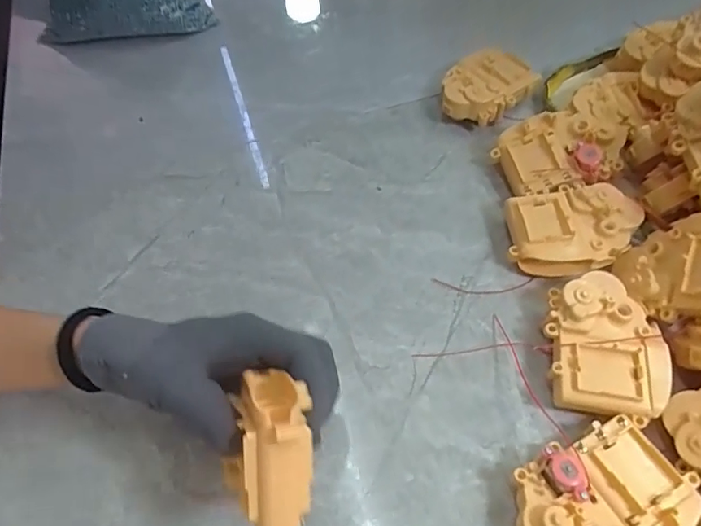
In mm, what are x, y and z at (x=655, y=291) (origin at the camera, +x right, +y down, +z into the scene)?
(212, 19, 363)

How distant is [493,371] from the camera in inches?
14.61

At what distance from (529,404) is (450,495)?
8.2cm

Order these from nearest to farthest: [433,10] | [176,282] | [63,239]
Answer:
[176,282] < [63,239] < [433,10]

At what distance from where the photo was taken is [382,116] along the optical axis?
0.532 m

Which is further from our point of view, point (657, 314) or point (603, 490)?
point (657, 314)

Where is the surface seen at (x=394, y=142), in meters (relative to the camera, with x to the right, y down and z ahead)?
(0.042, -0.117, 0.507)

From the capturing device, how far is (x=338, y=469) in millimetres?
338

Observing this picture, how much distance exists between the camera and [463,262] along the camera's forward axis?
425 mm

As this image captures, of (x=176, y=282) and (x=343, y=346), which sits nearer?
(x=343, y=346)

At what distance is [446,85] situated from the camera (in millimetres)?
509

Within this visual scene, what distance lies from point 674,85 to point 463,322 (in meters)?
0.287

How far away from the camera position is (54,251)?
18.40 inches

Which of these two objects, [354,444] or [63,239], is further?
[63,239]

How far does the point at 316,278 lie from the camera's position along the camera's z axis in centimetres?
41.9

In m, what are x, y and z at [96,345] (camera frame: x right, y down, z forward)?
(-0.140, 0.046, 0.288)

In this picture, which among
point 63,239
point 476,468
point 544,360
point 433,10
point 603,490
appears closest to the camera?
point 603,490

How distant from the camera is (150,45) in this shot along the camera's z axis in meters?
0.679

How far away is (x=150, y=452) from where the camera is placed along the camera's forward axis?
34.6 cm

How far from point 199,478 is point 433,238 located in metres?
0.254

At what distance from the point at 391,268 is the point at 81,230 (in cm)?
28.9

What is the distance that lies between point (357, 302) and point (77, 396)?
20.8 centimetres

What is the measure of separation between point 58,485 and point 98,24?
0.583 m
